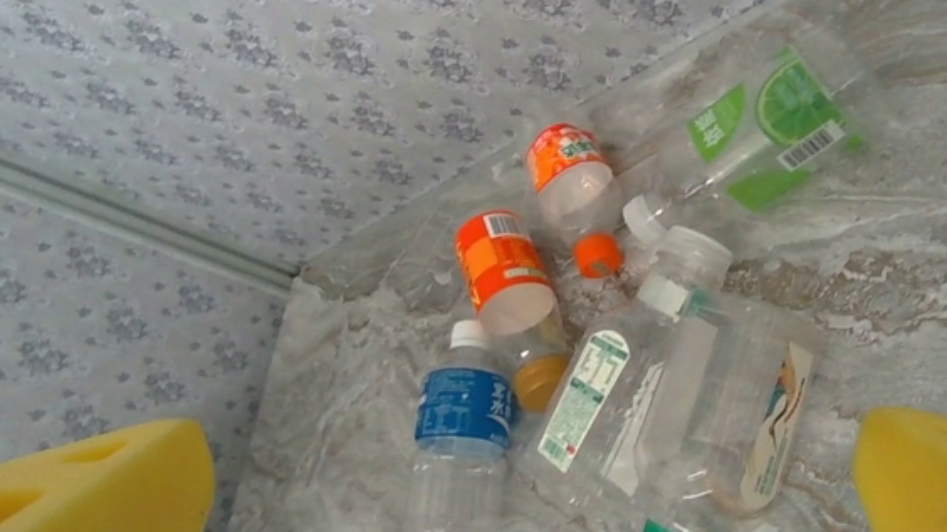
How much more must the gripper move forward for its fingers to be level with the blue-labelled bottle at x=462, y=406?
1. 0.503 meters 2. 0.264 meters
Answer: 2
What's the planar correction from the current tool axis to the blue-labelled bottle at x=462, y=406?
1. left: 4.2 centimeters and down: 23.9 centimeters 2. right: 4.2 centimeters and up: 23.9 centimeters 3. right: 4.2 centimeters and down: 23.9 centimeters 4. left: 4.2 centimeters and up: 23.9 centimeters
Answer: 1
